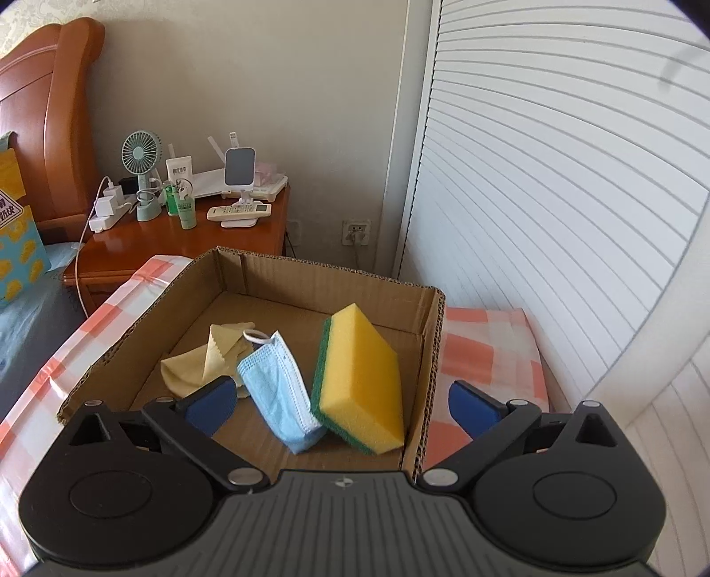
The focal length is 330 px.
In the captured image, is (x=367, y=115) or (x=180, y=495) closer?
(x=180, y=495)

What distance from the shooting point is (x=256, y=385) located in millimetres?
250

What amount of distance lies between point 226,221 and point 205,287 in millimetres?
344

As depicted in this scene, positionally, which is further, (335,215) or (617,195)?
(335,215)

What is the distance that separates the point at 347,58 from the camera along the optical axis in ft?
2.141

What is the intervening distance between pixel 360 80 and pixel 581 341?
760mm

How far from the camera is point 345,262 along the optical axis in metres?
1.067

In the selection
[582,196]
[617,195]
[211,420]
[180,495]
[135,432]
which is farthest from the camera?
[582,196]

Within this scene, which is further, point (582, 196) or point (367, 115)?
point (367, 115)

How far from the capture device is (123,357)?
0.779 feet

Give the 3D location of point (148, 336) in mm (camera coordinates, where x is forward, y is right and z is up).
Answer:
(269, -182, -29)

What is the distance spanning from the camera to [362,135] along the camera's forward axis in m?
0.797

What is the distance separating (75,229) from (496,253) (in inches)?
36.59

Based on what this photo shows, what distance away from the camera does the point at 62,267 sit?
21.73 inches

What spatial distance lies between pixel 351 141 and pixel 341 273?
628 millimetres

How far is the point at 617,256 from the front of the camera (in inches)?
9.17

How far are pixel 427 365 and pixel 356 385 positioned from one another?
7.7 cm

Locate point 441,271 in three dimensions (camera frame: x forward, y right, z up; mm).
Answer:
(695, 212, 73)

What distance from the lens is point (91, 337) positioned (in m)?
0.319

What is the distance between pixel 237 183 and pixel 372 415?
0.577 meters

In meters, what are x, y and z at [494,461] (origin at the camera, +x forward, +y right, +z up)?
(0.062, 0.033, -0.035)

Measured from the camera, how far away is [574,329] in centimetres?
30.1

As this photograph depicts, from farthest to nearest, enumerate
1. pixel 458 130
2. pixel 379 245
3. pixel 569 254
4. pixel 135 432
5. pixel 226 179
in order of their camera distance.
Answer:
pixel 379 245 → pixel 226 179 → pixel 458 130 → pixel 569 254 → pixel 135 432
